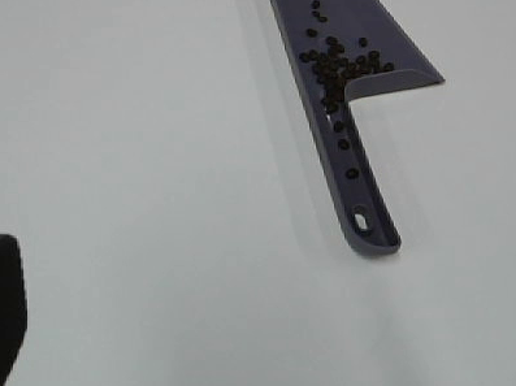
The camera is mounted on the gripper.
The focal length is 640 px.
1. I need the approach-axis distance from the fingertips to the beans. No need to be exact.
15 inches along the approach axis.
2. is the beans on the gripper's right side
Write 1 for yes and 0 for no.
1
